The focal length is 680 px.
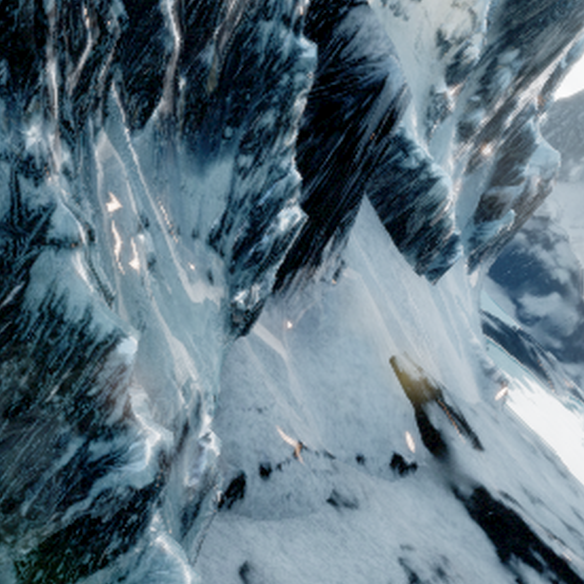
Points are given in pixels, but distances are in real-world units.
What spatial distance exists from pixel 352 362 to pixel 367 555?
9.63ft

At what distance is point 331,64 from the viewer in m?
7.08

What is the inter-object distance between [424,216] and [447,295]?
3738mm

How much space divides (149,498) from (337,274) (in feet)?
21.3

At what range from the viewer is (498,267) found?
4744 centimetres

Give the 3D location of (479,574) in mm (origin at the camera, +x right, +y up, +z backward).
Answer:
(2083, -3146, -7162)

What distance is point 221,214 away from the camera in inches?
204

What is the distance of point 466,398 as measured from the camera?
1287cm

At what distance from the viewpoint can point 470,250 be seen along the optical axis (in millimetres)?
19226

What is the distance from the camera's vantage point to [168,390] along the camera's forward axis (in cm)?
386

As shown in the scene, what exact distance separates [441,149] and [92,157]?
13739 millimetres

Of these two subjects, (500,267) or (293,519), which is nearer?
(293,519)

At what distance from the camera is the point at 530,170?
2089 centimetres

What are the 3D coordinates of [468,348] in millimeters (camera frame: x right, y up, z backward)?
(4011, -1336, -15291)

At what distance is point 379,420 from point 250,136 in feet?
13.8

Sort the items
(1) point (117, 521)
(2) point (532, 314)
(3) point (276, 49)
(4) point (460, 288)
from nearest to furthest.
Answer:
(1) point (117, 521), (3) point (276, 49), (4) point (460, 288), (2) point (532, 314)

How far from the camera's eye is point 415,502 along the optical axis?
7.69 m

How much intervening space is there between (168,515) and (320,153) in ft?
13.1

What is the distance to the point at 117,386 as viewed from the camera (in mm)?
2757

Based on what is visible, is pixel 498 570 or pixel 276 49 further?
pixel 498 570

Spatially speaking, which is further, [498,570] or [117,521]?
[498,570]

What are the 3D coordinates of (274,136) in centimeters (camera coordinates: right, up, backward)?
(-14, 119, -557)

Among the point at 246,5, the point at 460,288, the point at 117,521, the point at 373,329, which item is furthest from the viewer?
the point at 460,288
